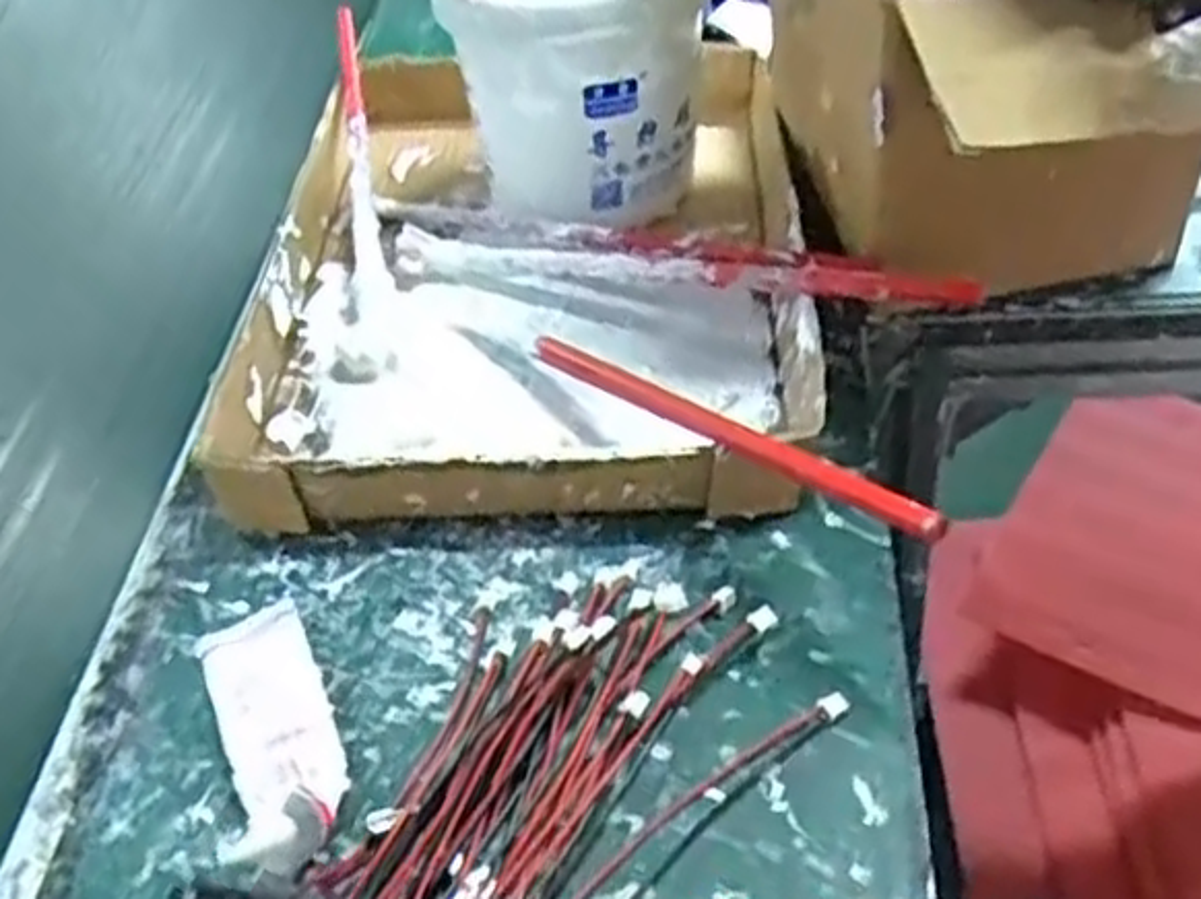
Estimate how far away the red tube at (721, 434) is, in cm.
44.2
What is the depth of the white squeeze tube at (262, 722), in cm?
40.2
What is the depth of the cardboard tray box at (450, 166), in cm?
56.7
